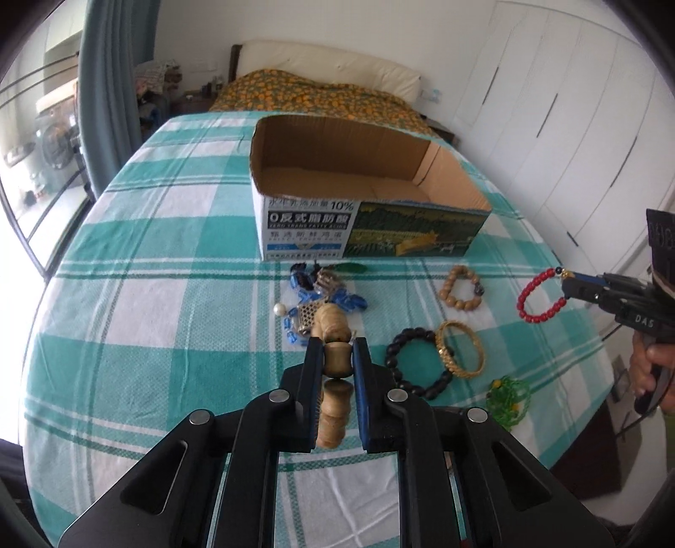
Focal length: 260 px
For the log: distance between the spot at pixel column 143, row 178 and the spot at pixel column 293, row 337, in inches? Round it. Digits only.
14
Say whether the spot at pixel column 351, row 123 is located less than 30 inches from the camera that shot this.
Yes.
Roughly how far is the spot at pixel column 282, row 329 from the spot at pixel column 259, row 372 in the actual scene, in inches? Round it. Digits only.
2
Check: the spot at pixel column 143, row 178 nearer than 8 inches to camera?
No.
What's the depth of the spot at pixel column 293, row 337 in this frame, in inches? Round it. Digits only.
8
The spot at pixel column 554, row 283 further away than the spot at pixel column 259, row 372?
Yes.
